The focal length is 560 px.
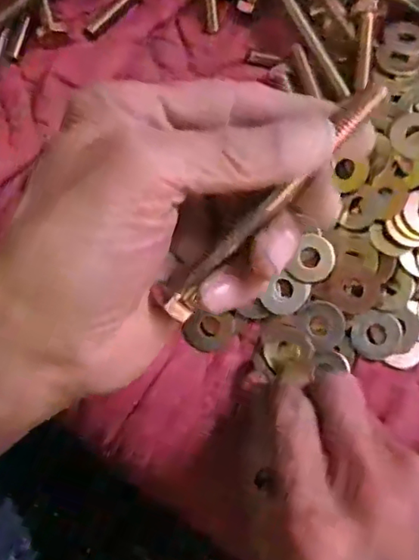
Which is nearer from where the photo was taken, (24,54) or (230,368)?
(230,368)

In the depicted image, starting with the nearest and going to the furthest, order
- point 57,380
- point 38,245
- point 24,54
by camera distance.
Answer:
point 38,245, point 57,380, point 24,54

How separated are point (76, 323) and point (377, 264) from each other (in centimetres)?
16.7

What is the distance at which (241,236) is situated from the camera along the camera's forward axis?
0.636ft

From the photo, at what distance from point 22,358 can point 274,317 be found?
142 millimetres

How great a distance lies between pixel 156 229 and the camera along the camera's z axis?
16.9cm

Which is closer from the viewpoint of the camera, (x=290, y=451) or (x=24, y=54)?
(x=290, y=451)

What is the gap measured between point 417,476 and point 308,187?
11.9 cm

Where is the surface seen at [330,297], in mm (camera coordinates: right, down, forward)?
(62, 9, 280)

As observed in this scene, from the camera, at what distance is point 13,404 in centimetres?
18.2

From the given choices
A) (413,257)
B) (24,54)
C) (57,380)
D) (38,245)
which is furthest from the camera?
(24,54)

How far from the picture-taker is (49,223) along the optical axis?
0.16m

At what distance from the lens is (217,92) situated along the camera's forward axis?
0.622 ft

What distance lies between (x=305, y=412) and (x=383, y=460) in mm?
36

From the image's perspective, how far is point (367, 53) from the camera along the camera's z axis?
0.29 meters

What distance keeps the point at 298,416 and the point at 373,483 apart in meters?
0.04

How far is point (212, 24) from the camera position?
0.32 m

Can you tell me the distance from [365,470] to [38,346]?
0.416 ft

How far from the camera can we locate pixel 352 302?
28.0 cm

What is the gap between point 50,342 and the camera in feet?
0.56

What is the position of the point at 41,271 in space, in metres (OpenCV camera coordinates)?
(-0.048, -0.003, 0.162)

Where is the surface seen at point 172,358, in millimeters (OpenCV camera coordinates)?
(-19, 40, 288)

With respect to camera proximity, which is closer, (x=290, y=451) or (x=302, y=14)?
(x=290, y=451)
